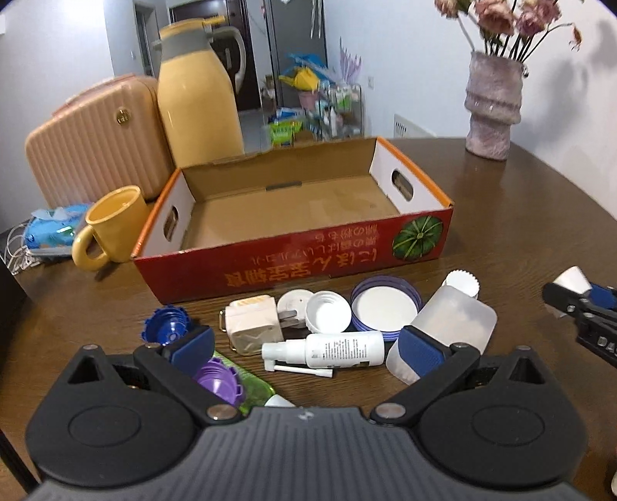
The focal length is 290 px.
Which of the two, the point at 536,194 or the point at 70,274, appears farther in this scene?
the point at 536,194

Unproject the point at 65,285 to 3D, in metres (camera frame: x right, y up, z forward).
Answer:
(-0.382, -0.045, 0.335)

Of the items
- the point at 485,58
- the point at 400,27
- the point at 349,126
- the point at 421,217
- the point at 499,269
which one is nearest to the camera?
the point at 421,217

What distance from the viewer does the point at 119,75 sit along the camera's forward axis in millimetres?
1826

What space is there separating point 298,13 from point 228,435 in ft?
10.370

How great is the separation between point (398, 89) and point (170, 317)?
153.4 cm

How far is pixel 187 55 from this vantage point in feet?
1.170

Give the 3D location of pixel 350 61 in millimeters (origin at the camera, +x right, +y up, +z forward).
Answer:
(331, 1511, 1830)

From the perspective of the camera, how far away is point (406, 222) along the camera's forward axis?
26.4cm

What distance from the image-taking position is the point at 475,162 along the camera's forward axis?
0.513 m

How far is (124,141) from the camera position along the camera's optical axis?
396mm

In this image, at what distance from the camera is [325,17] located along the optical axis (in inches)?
82.60

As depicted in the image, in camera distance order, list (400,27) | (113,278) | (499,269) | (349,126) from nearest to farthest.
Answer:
(499,269), (113,278), (400,27), (349,126)

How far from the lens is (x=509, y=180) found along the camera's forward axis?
45.2 cm

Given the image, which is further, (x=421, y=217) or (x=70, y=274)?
(x=70, y=274)

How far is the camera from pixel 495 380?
6.7cm

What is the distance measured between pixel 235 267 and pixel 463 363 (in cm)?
22.5

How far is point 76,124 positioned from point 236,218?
358 millimetres

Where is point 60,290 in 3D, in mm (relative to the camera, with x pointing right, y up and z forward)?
(-388, -52, 327)

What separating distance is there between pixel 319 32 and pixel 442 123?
6.979ft

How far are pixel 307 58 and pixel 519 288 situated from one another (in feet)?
8.686

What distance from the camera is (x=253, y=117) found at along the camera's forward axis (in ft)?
12.653

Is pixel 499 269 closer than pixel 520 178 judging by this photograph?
Yes
